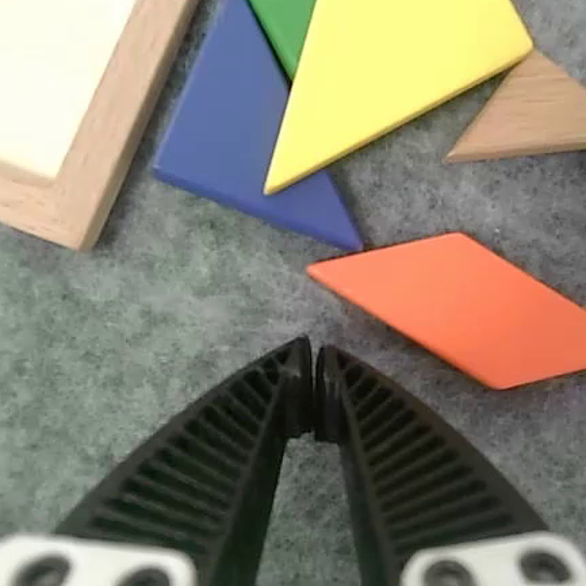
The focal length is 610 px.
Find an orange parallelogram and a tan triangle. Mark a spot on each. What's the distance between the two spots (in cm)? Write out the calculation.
Orange parallelogram: pixel (477, 309), depth ≈ 13.0 cm
Tan triangle: pixel (537, 114), depth ≈ 13.9 cm
Difference across the image ≈ 4.6 cm
Depth difference = 13.9 - 13.0 = 0.9 cm
Straight-line distance = √(difference across the image² + depth difference²) = √(4.6² + 0.9²) = 4.7 cm
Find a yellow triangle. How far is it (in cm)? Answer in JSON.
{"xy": [389, 31], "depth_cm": 13.1}
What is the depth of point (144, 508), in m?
0.08
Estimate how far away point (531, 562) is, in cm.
7.3
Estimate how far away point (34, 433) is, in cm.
12.6
